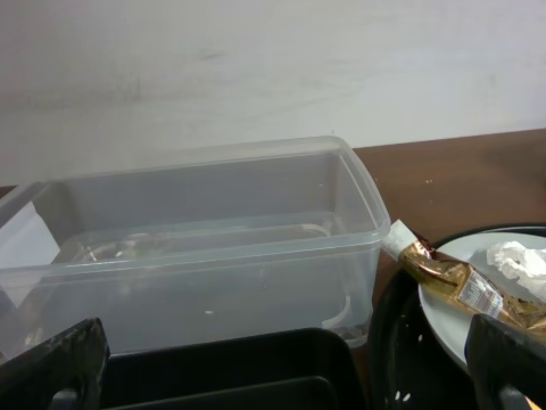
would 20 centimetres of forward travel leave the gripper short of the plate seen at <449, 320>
no

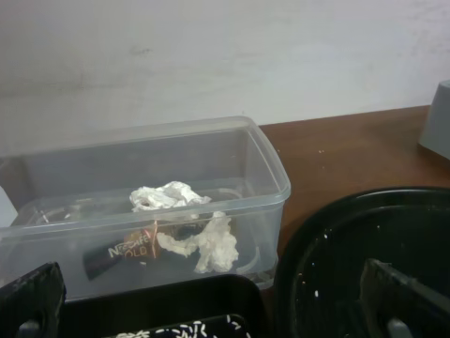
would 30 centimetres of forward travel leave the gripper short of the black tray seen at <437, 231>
no

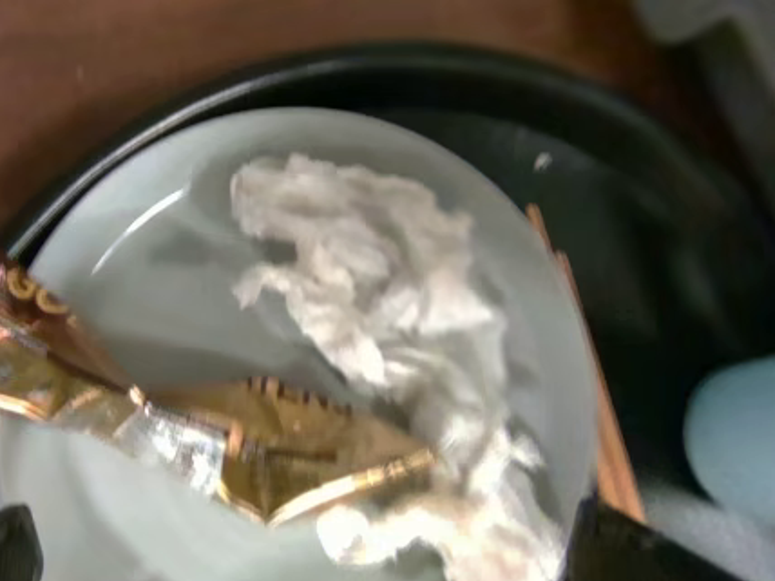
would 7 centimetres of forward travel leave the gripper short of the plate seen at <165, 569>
no

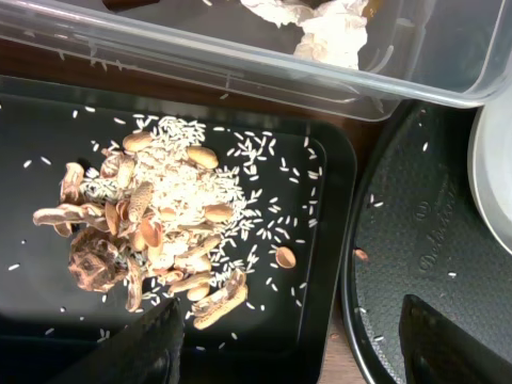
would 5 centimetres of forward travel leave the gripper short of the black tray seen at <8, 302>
yes

